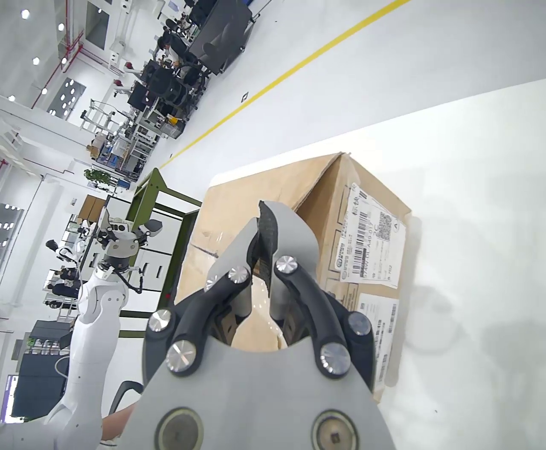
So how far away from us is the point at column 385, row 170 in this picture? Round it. Roughly 0.33 metres
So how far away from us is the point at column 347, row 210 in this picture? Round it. Roughly 0.19 metres
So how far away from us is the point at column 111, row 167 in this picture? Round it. Roughly 4.37 metres
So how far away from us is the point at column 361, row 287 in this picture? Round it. Roughly 0.19 metres
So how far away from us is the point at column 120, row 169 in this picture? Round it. Roughly 4.43 metres
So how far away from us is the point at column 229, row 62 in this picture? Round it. Roughly 3.20 metres
